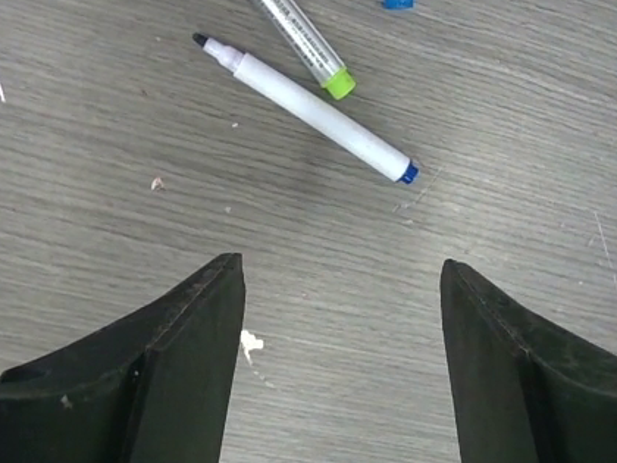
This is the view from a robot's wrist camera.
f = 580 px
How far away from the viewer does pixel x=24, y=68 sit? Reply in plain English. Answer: 189mm or so.
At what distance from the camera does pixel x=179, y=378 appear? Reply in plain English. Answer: Around 93mm.
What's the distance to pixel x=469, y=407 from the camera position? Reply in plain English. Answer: Roughly 107mm from the viewpoint.
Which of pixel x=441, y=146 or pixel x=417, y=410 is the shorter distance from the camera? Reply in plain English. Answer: Pixel x=441, y=146 is the nearer one.
